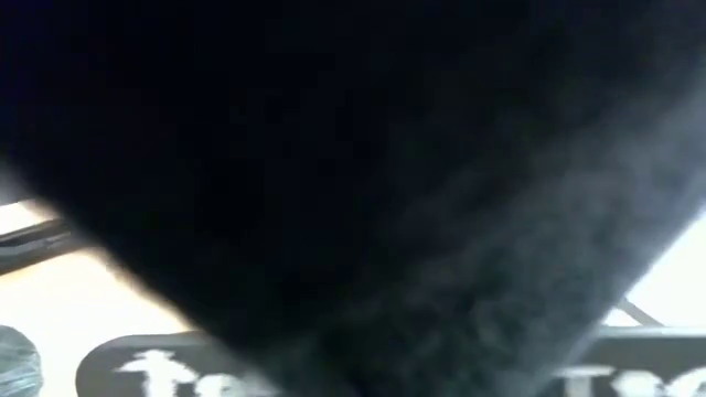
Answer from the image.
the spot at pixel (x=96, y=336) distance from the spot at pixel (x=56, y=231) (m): 0.226
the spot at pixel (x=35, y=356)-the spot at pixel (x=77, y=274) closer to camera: spot at pixel (x=35, y=356)
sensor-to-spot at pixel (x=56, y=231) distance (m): 0.558
